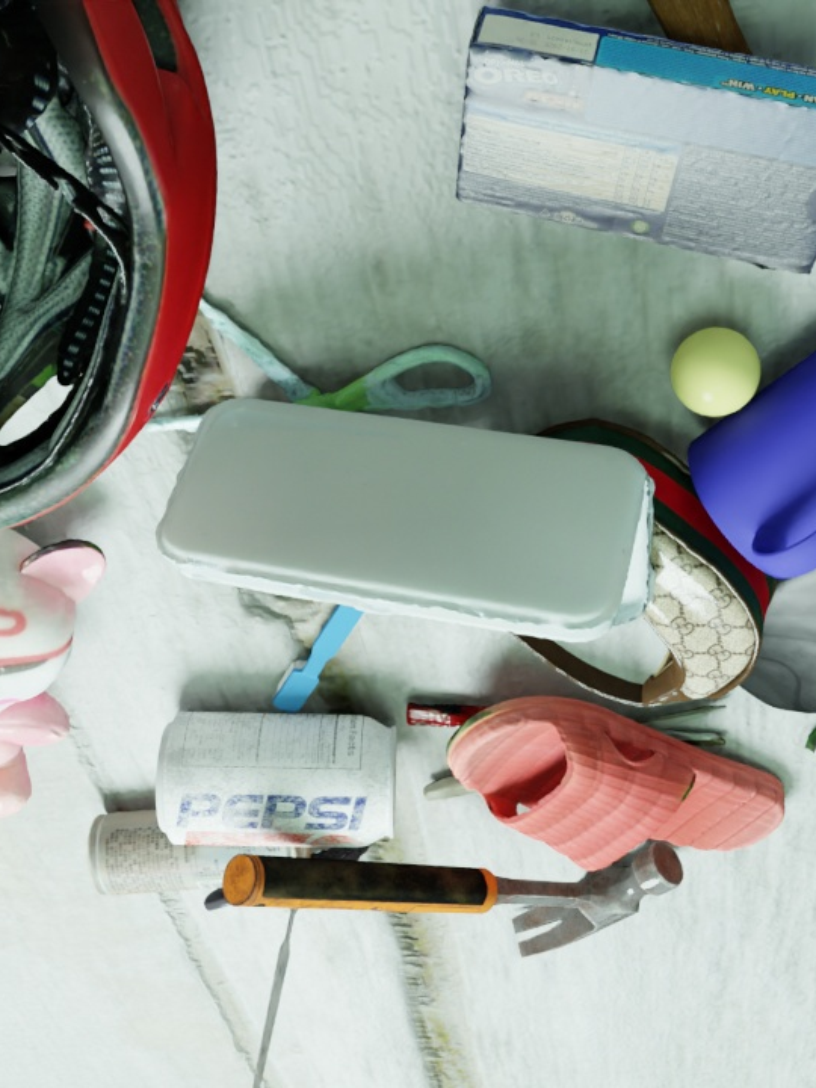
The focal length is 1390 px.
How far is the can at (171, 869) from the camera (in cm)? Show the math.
Edge pixels: (88, 852), (305, 852)
Real span across the line of sight ≈ 14.0 cm
Apparent span = 305 − 88 = 217 px
Distance from the camera = focal length × real span ÷ apparent span = 1390 × 14.0 ÷ 217 = 89.7 cm
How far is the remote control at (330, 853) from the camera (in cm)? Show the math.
Edge pixels: (203, 905), (369, 847)
Real span across the line of sight ≈ 11.9 cm
Apparent span = √((369 − 203)² + (905 − 847)²) = 176 px
Distance from the camera = focal length × real span ÷ apparent span = 1390 × 11.9 ÷ 176 = 94.0 cm
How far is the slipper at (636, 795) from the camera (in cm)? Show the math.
Edge pixels: (460, 729), (752, 844)
Real span across the line of sight ≈ 18.8 cm
Apparent span = √((752 − 460)² + (844 − 729)²) = 314 px
Distance from the camera = focal length × real span ÷ apparent span = 1390 × 18.8 ÷ 314 = 83.2 cm
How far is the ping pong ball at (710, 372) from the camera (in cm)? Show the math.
Edge pixels: (715, 326), (715, 418)
Real span across the line of sight ≈ 4.2 cm
Apparent span = 418 − 326 = 92 px
Distance from the camera = focal length × real span ÷ apparent span = 1390 × 4.2 ÷ 92 = 63.5 cm
